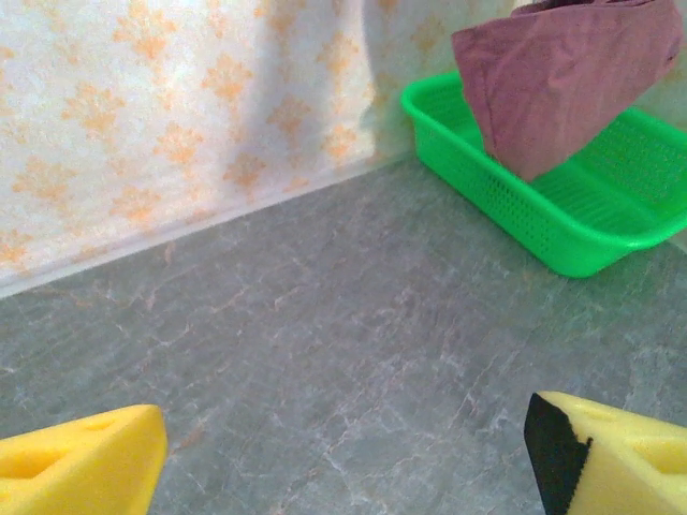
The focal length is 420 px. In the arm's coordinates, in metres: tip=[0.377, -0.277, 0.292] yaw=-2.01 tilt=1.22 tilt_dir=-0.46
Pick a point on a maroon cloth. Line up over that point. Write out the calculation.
Maroon cloth: at (550, 72)
Spot straight below the gripper: below the image
Error right in the image ≈ 0.192 m
Error up in the image ≈ 0.346 m
Image right, in the arm's axes = (cos(yaw), sin(yaw)) = (cos(-2.01), sin(-2.01)) = (-0.425, -0.905)
Image up, in the arm's axes = (-sin(yaw), cos(yaw)) = (0.905, -0.425)
Move = error right × image right + error up × image up = 0.192 × (-0.425, -0.905) + 0.346 × (0.905, -0.425) = (0.232, -0.321) m
Goal = tip + move = (0.377, -0.277) + (0.232, -0.321) = (0.609, -0.598) m
Length of the move = √(0.232² + (-0.321)²) = 0.396 m
Lined up already (within 0.02 m)? 0.396 ≥ 0.02, so no
